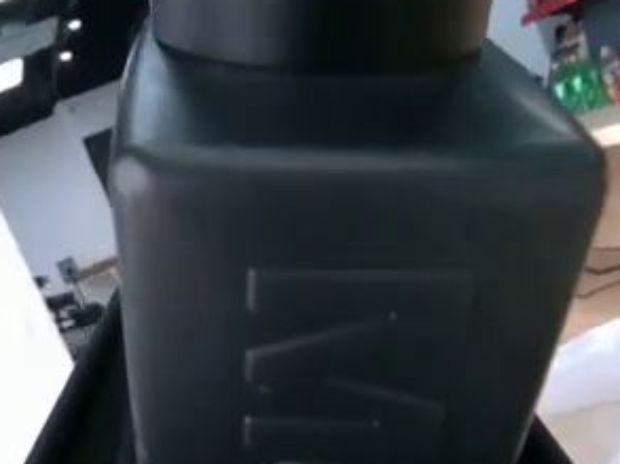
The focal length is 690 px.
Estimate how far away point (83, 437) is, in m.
0.086
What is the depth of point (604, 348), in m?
0.496
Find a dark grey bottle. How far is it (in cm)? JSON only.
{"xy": [358, 176], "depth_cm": 4.9}
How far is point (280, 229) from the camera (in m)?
0.051
